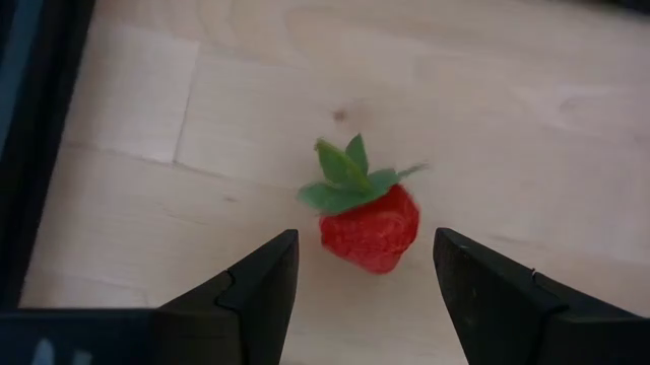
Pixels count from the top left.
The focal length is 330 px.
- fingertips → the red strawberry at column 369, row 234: 12 mm
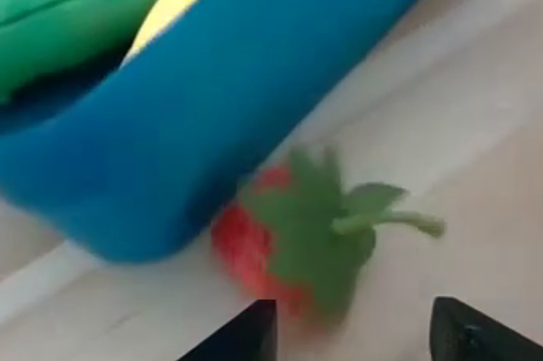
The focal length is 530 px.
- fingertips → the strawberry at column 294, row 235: 23 mm
